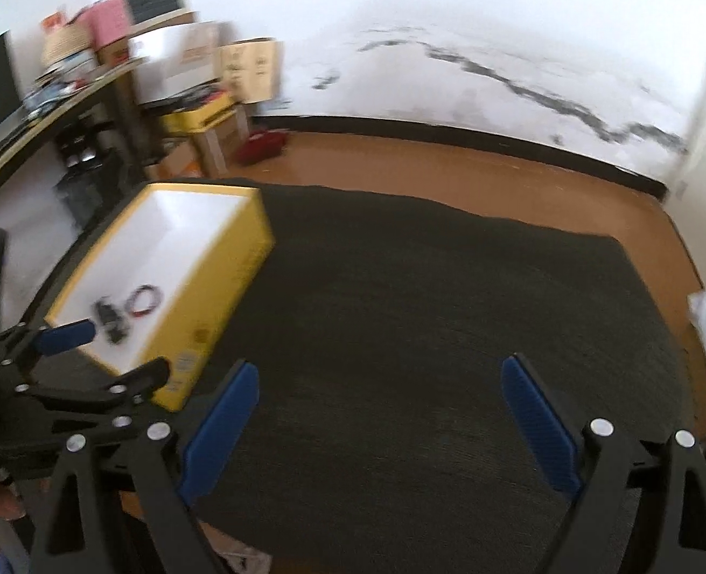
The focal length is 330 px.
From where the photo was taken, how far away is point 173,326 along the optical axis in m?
0.331

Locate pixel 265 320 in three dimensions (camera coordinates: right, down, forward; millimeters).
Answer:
(-118, 45, 433)

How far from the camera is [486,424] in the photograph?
1.056ft

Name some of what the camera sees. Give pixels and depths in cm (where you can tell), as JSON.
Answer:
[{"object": "dark shelf", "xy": [118, 110]}, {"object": "box", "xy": [217, 296], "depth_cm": 40.9}]

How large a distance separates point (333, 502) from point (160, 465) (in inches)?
11.41

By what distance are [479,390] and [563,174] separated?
4.995 ft

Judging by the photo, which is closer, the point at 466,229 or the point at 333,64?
the point at 466,229

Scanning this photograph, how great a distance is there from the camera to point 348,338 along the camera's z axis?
1.335 feet

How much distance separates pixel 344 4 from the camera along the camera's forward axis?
1.105m

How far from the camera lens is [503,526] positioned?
0.810 ft

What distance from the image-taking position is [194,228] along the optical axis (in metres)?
0.556

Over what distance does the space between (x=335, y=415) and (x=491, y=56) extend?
60.32 inches

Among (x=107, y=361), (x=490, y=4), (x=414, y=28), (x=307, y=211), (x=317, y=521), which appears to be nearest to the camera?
(x=317, y=521)

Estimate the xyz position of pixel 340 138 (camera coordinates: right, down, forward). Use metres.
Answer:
(-0.080, -0.788, 1.642)

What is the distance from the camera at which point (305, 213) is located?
564 millimetres

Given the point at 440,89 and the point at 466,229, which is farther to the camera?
the point at 440,89

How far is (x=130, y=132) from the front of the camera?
34.99 inches

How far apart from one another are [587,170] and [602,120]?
0.959 feet
